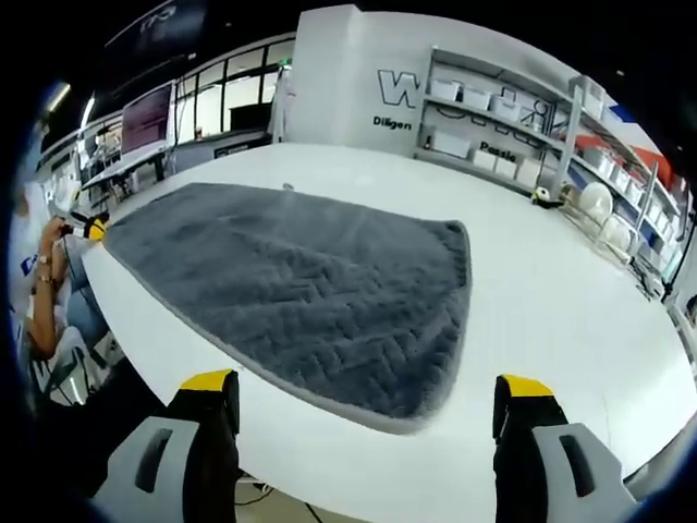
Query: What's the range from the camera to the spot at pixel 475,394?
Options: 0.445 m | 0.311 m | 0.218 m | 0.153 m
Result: 0.153 m
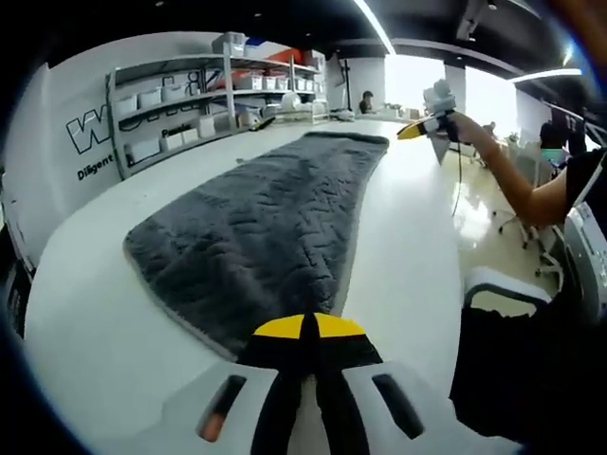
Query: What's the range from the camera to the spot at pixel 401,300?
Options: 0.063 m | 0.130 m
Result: 0.130 m
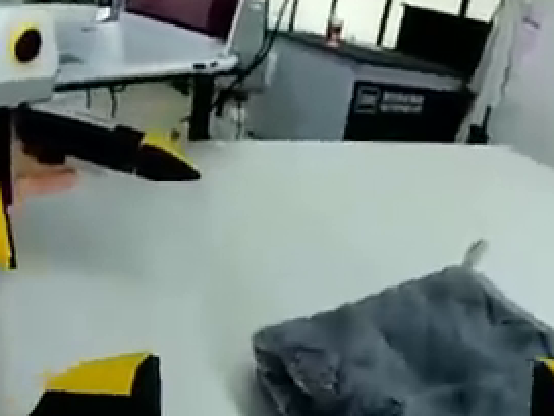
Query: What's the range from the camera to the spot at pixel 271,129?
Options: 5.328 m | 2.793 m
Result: 2.793 m
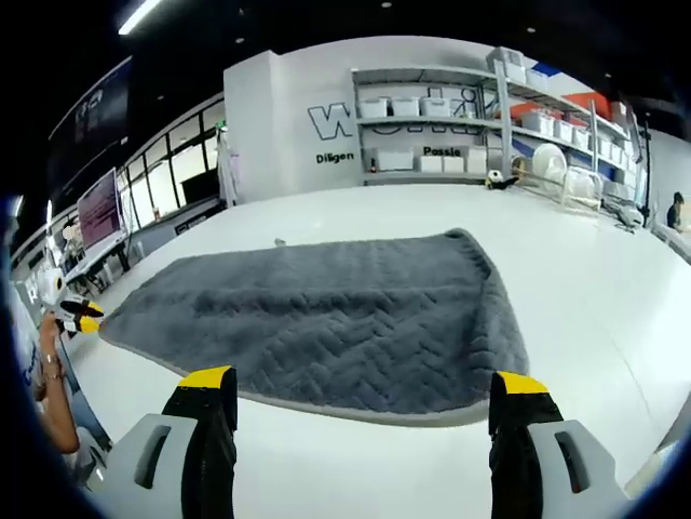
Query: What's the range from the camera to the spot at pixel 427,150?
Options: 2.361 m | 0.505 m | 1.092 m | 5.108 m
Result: 2.361 m
